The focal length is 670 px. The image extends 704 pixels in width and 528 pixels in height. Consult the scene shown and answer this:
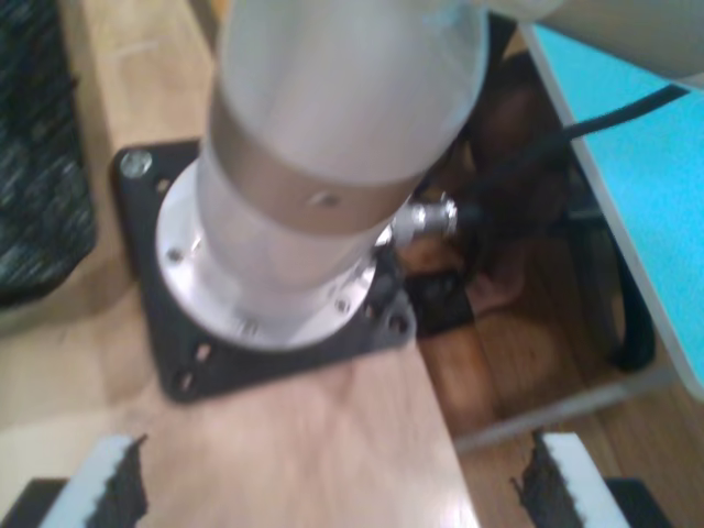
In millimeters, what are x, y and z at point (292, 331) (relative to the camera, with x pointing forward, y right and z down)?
(334, -31, 31)

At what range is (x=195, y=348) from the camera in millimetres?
341

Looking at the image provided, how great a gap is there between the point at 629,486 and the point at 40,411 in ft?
0.945

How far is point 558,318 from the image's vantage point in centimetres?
131.3

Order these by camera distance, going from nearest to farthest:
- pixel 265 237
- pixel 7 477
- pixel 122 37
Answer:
pixel 265 237 → pixel 7 477 → pixel 122 37

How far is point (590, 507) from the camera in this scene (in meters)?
0.103

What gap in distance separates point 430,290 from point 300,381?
9.8 cm

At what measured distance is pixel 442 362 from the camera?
1195mm

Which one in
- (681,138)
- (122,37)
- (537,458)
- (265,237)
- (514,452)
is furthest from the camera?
(514,452)

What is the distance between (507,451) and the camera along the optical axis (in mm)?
1215

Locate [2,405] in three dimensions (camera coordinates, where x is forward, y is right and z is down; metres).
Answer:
(0.320, -0.166, 0.064)

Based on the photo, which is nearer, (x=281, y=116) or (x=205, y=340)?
(x=281, y=116)

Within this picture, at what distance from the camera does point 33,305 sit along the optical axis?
0.341 meters

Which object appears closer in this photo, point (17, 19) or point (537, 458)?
point (537, 458)

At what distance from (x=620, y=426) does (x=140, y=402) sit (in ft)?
3.996

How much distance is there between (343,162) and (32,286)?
139 millimetres

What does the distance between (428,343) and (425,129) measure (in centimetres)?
103.1

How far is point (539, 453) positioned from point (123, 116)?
34.6 cm

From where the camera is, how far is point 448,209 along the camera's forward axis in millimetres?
386

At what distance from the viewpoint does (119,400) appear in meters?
0.336

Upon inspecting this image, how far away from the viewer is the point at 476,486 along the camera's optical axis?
1.178 m

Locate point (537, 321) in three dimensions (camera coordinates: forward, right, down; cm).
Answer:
(129.2, 35.3, 10.1)

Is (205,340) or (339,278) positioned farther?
(205,340)
